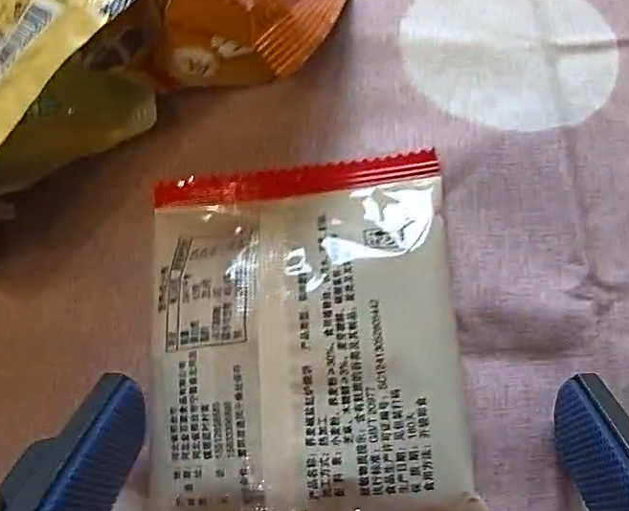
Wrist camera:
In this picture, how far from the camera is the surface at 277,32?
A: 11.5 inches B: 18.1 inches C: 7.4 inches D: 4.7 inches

D

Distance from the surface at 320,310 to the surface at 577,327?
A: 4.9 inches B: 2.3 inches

B

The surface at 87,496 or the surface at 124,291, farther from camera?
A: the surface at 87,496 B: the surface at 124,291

B

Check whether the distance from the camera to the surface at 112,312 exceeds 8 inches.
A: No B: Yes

A

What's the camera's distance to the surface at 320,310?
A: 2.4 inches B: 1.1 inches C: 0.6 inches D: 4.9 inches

D

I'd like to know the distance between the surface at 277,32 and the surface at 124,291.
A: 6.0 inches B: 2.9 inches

B

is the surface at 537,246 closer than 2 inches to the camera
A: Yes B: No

B

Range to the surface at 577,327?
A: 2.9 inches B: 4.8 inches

B

